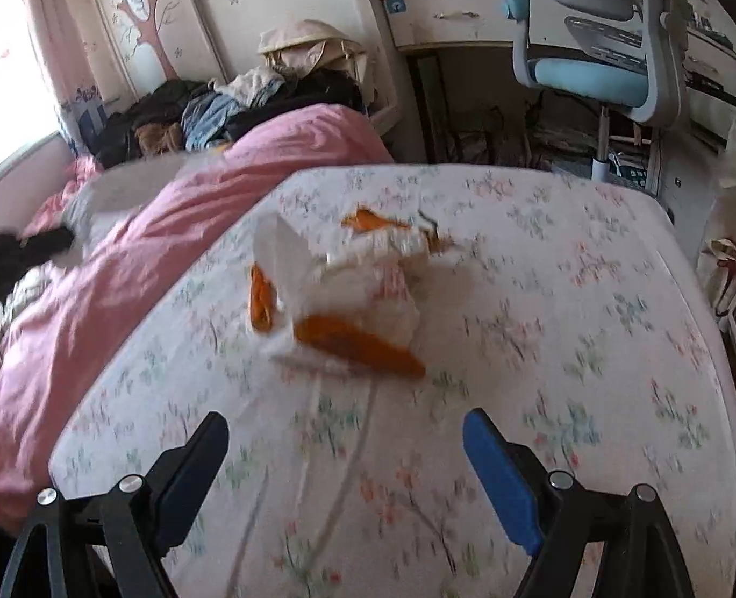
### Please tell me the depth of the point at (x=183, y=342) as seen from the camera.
~248 millimeters.

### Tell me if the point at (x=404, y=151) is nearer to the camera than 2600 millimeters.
Yes.

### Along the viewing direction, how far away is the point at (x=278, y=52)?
~820 millimeters.

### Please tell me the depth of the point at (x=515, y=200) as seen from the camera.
~302 millimeters.

